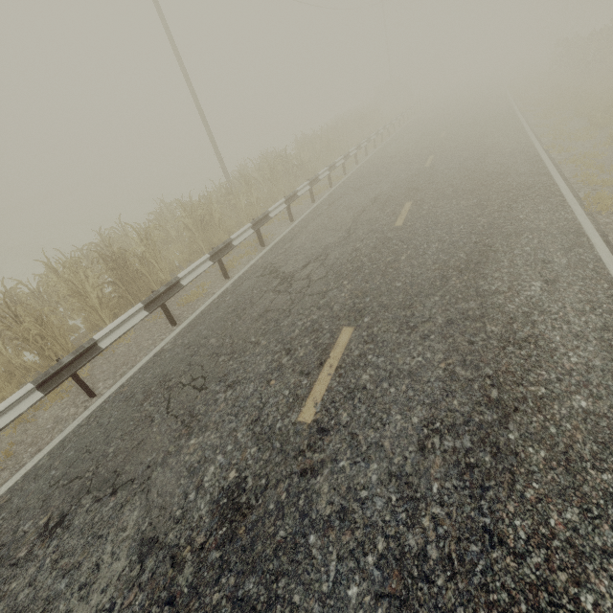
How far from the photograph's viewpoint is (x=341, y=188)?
12648mm

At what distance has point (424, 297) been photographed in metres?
5.06

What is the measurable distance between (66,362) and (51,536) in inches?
94.3

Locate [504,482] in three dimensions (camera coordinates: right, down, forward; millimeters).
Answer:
(1722, 1530, 2668)

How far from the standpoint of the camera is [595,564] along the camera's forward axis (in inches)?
84.7

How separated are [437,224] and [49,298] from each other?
10245 millimetres

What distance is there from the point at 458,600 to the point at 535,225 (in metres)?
6.64

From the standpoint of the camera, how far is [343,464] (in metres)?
3.10

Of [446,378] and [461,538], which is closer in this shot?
[461,538]

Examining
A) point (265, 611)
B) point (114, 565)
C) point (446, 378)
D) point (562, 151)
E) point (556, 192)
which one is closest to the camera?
point (265, 611)

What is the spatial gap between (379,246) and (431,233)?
3.95 ft

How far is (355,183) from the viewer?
1261 centimetres

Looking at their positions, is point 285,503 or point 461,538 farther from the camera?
point 285,503

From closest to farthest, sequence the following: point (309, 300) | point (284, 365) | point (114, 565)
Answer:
point (114, 565), point (284, 365), point (309, 300)

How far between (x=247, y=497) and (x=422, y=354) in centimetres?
266

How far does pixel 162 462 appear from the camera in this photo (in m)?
3.64

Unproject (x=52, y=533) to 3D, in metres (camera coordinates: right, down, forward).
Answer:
(-2.72, 2.42, 3.27)

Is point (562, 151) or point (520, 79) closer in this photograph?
point (562, 151)

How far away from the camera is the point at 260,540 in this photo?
270cm

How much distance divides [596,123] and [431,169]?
6.83 meters

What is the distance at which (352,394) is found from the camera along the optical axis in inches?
149
